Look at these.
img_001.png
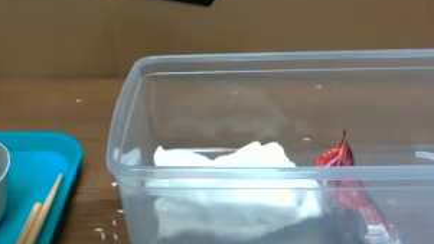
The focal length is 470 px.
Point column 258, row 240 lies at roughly 12 in from the camera.
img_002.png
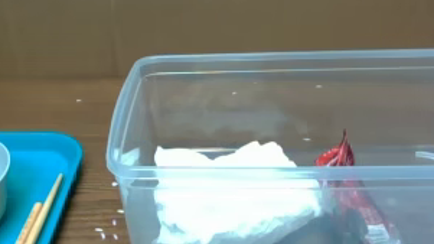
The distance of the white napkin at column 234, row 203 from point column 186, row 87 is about 7 in.
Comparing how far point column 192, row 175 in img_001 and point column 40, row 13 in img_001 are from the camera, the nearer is point column 192, row 175 in img_001.
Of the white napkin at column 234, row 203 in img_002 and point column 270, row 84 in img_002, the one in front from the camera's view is the white napkin at column 234, row 203 in img_002.
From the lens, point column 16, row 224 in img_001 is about 15 in away.
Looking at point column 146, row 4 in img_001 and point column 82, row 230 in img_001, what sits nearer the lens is point column 82, row 230 in img_001.
